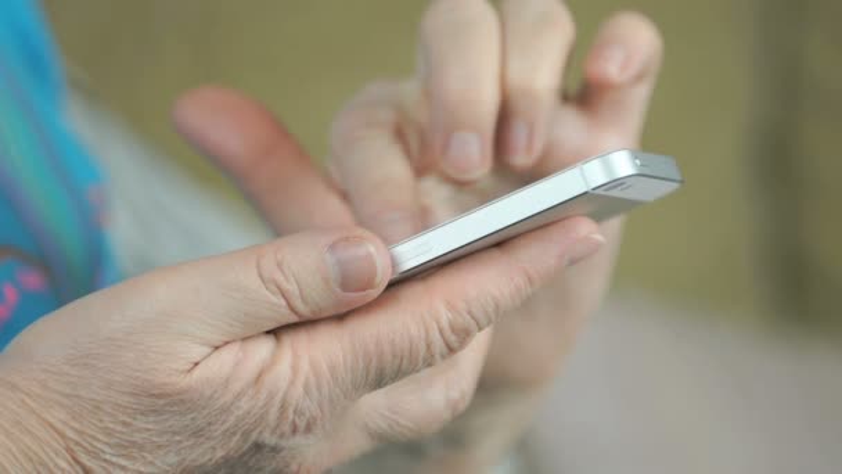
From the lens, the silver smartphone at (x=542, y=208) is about 0.299 metres away.
